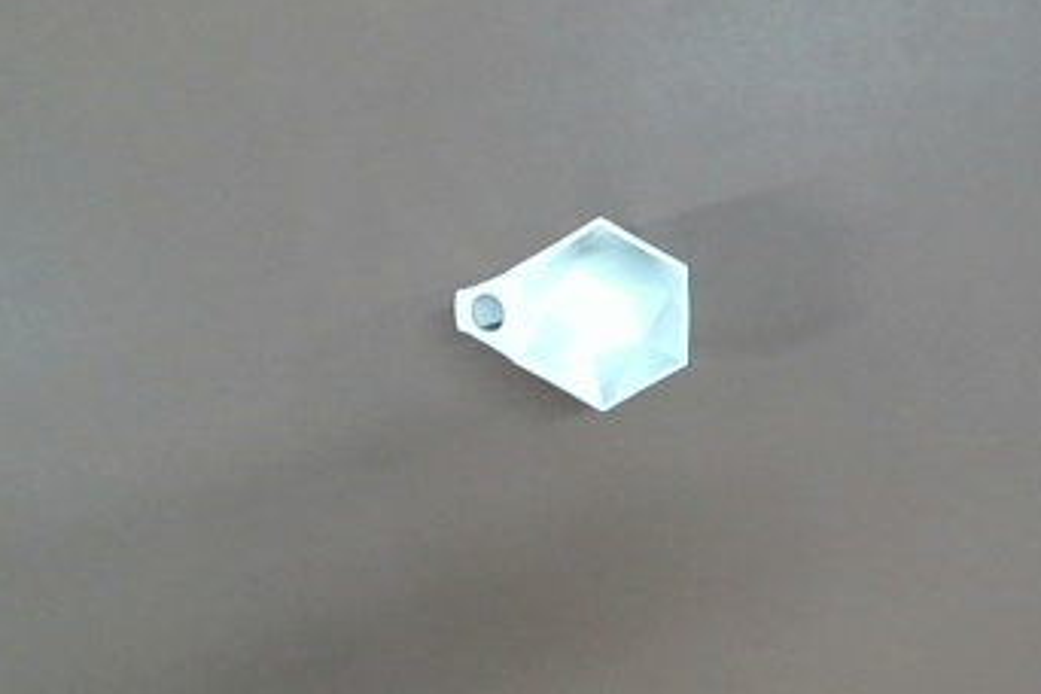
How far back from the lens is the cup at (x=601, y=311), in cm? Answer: 61.5 centimetres
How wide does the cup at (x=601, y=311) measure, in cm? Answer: 10.0 centimetres
